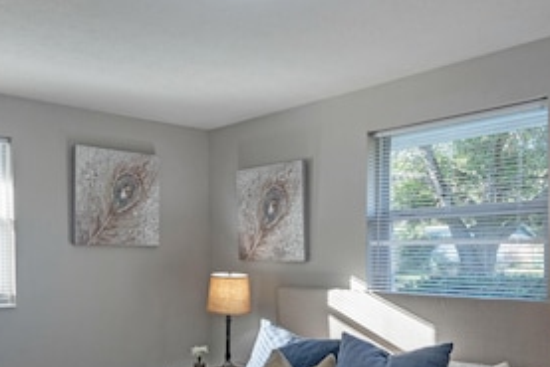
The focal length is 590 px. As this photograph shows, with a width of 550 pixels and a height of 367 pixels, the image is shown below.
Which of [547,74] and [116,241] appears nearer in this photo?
[547,74]

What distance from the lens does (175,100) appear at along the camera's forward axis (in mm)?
3698

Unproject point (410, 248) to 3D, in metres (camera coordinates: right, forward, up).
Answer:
(0.73, 3.29, -0.37)

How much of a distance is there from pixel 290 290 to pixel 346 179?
75 cm

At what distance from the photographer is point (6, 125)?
11.4ft

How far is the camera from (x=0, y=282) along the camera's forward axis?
3.38 m

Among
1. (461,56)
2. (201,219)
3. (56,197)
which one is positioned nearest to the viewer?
(461,56)

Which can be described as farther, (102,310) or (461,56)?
(102,310)

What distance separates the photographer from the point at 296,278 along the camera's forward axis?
3.76 meters

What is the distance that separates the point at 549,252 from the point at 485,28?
39.9 inches

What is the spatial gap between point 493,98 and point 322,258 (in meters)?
1.29

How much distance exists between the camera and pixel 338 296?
337 cm

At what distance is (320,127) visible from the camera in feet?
12.3

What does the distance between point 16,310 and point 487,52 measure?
114 inches

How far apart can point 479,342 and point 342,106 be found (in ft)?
5.15

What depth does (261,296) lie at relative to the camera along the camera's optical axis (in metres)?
4.00

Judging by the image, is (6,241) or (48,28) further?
(6,241)

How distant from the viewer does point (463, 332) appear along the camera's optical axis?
281 cm

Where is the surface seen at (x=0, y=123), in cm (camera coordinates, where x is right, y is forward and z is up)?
(-162, 346, 34)

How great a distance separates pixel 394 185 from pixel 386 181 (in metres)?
0.06

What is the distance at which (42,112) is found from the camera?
12.0ft

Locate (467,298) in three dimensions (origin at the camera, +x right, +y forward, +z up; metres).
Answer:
(0.91, 2.86, -0.56)

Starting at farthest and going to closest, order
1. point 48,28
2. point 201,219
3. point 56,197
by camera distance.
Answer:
point 201,219 → point 56,197 → point 48,28
